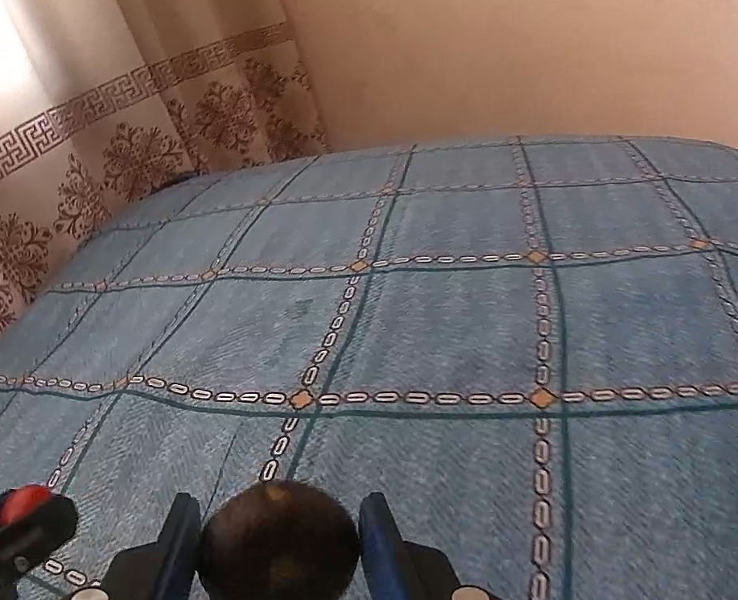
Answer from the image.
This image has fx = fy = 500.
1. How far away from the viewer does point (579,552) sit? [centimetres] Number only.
16.1
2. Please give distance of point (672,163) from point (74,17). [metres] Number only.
0.753
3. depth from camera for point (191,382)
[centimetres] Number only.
28.3
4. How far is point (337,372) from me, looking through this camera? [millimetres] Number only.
271
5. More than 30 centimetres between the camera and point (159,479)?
no
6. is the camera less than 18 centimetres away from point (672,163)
no
